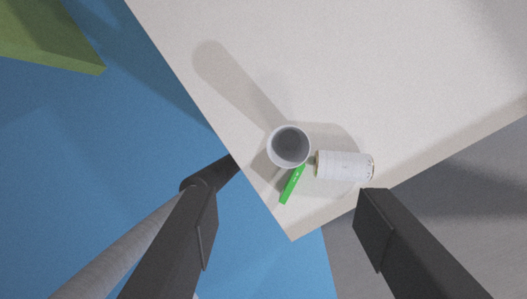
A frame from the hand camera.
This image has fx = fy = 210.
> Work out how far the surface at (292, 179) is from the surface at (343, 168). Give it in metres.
0.115
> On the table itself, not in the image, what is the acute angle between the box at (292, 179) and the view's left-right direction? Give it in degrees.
65
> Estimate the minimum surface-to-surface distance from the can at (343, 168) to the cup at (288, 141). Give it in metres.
0.034
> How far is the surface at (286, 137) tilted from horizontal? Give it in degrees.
0
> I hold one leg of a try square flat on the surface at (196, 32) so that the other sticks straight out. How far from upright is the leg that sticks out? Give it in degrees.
0
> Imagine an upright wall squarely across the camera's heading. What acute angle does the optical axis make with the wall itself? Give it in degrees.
12
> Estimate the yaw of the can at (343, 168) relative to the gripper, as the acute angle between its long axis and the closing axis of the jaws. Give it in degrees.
3
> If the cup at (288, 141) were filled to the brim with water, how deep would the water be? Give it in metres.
0.122
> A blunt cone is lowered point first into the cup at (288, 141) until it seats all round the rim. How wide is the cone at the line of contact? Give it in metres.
0.080
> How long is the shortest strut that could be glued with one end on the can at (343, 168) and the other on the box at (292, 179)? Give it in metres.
0.021
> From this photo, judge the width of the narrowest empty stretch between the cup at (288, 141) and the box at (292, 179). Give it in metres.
0.018
